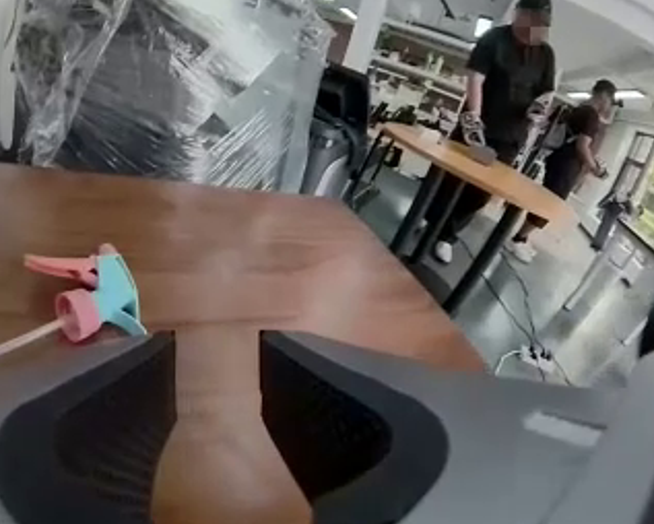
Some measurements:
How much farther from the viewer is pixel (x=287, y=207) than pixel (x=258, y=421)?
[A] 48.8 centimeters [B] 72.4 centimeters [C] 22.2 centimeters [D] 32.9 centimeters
[C] 22.2 centimeters
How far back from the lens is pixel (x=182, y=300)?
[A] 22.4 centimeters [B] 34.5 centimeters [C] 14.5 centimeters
[A] 22.4 centimeters
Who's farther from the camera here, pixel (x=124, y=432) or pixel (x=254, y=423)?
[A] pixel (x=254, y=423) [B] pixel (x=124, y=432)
[A] pixel (x=254, y=423)
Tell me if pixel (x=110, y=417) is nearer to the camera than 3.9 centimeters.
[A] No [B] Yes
[A] No
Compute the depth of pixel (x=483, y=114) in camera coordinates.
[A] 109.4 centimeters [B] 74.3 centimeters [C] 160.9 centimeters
[C] 160.9 centimeters
